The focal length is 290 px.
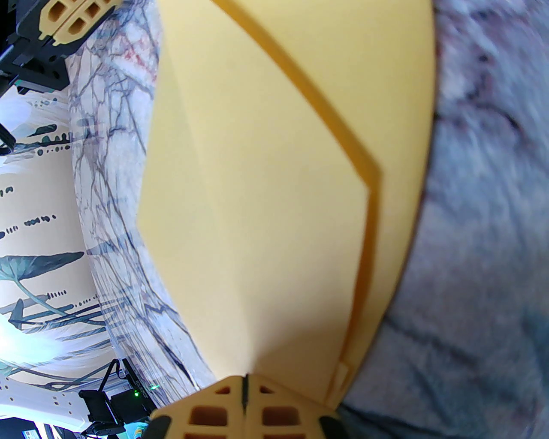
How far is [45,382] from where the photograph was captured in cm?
55.4

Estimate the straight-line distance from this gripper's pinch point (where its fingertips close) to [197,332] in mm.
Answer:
42

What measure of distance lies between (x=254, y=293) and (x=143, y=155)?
0.087 m

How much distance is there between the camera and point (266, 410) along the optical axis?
0.204 ft

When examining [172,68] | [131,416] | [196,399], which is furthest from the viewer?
[131,416]

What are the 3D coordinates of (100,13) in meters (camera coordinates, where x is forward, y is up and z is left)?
(0.099, 0.106, 0.075)

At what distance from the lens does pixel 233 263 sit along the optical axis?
0.083 metres

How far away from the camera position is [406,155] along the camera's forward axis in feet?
0.128

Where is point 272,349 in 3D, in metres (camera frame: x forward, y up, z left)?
(0.077, -0.036, -0.007)

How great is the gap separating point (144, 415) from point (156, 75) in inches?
19.72

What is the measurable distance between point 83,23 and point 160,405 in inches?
16.87

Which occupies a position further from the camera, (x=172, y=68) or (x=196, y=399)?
(x=172, y=68)

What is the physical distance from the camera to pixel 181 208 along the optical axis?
10.4 centimetres

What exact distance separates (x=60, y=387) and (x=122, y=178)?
2.676 ft

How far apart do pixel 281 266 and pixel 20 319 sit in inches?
29.43

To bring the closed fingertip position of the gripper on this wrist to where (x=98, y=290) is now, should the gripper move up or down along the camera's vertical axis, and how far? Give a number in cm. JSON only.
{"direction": "down", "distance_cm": 8.9}

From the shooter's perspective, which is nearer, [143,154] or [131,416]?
[143,154]

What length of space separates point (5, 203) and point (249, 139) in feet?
2.088

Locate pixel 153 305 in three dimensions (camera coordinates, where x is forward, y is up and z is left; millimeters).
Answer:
(176, -55, 62)

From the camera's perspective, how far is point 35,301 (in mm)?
522

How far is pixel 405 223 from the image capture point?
42 mm

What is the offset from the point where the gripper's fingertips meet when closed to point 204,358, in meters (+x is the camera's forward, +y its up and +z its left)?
(0.037, -0.017, 0.024)

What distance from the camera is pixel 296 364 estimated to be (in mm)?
70

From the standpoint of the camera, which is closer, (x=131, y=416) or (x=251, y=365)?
(x=251, y=365)

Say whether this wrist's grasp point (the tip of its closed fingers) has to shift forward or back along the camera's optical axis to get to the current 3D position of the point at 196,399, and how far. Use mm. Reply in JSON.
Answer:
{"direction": "back", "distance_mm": 23}

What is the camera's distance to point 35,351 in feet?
1.737

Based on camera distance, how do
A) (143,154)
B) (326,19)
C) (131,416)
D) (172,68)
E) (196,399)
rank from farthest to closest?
1. (131,416)
2. (143,154)
3. (172,68)
4. (196,399)
5. (326,19)
